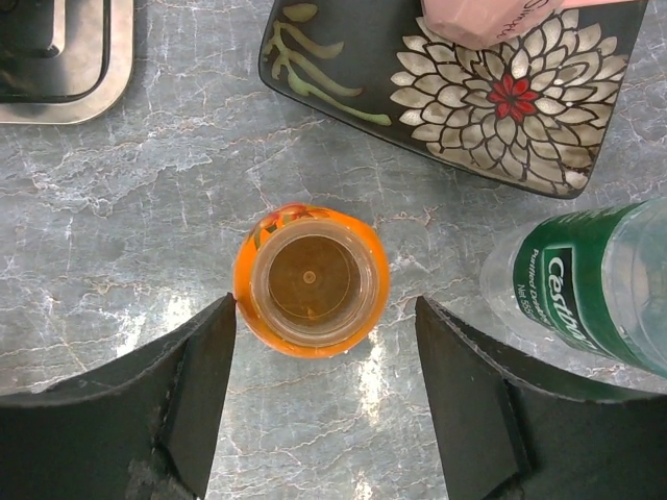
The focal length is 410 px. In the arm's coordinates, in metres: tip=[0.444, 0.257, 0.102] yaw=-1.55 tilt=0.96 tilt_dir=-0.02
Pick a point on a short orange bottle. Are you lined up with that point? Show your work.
Short orange bottle: pixel (311, 268)
Going straight down, the gripper lands at: (326, 307)
Offset right in the picture ≈ -0.006 m
Offset up in the picture ≈ 0.014 m
Picture right, in the arm's axes = (cos(yaw), sin(yaw)) = (cos(-1.55), sin(-1.55)) = (0.021, -1.000)
Picture up, in the arm's axes = (-sin(yaw), cos(yaw)) = (1.000, 0.021)
Move = offset right × picture right + offset up × picture up = -0.006 × (0.021, -1.000) + 0.014 × (1.000, 0.021) = (0.014, 0.006) m
Goal = tip + move = (0.444, 0.257) + (0.014, 0.006) = (0.458, 0.263) m
Length of the move = √(0.014² + 0.006²) = 0.015 m
Lined up (within 0.02 m)? 0.015 < 0.02, so yes
